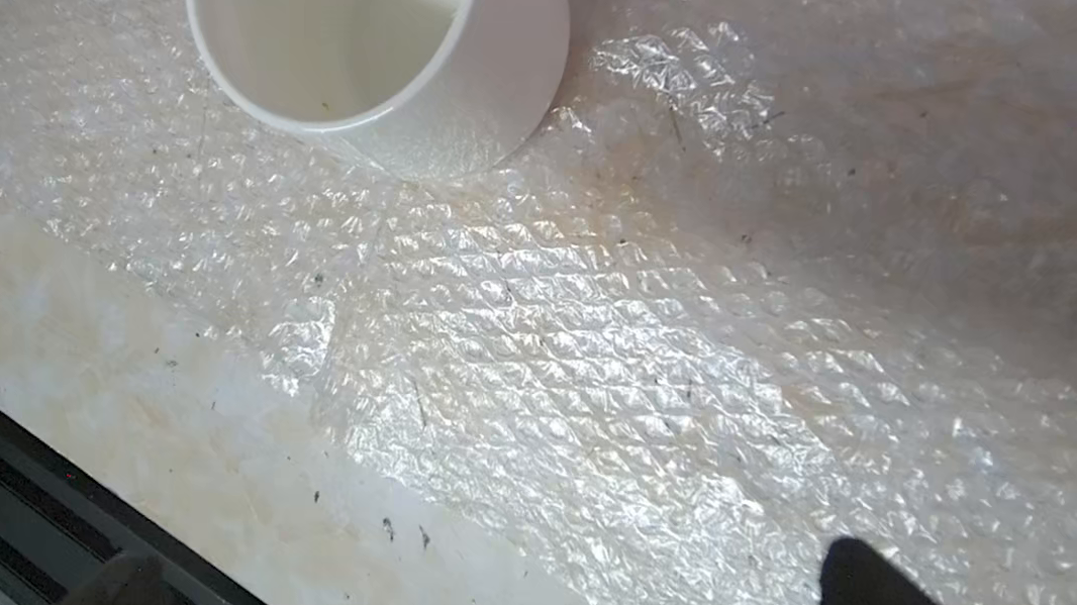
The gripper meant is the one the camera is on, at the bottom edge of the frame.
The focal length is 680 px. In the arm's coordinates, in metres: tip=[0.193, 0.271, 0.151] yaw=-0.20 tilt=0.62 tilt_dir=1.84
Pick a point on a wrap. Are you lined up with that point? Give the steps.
Wrap: at (700, 374)
Going straight down, the gripper lands at: (625, 403)
Gap right in the image ≈ 0.024 m
Gap up in the image ≈ 0.010 m
Image right, in the arm's axes = (cos(yaw), sin(yaw)) = (cos(-0.20), sin(-0.20)) = (0.980, -0.199)
Image up, in the arm's axes = (-sin(yaw), cos(yaw)) = (0.199, 0.980)
Move = gap right × image right + gap up × image up = 0.024 × (0.980, -0.199) + 0.010 × (0.199, 0.980) = (0.026, 0.005) m
Goal = tip + move = (0.193, 0.271) + (0.026, 0.005) = (0.219, 0.276) m
Distance to move = √(0.026² + 0.005²) = 0.026 m
Lined up (within 0.02 m)? 0.026 ≥ 0.02, so no
